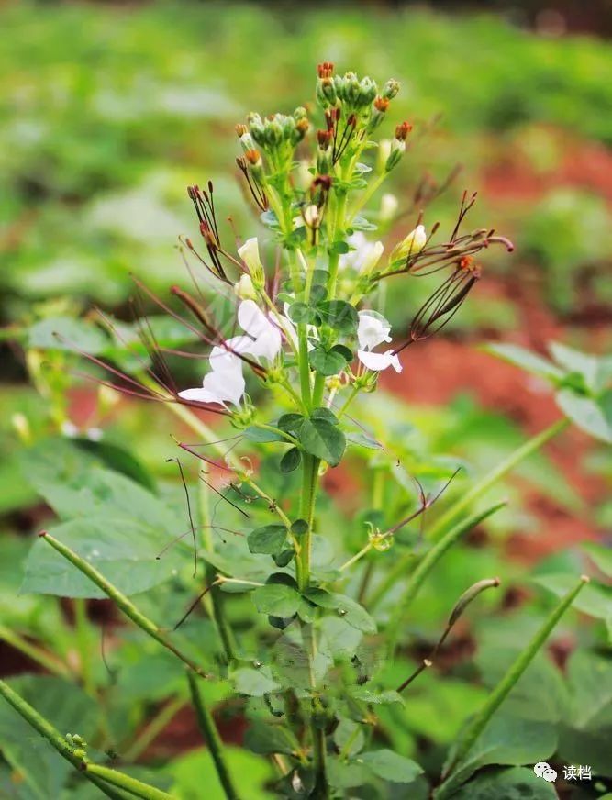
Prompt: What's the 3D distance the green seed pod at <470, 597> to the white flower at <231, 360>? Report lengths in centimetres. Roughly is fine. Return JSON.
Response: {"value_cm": 10}

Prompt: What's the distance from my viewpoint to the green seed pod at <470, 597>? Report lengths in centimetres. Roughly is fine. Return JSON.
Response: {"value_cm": 39}

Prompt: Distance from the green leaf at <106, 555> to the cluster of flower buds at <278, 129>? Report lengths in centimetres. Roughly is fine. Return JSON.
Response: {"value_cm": 15}

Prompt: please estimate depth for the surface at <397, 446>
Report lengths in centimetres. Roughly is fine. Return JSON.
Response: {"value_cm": 49}

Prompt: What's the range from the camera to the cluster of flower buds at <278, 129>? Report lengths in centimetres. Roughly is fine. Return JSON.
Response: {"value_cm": 35}

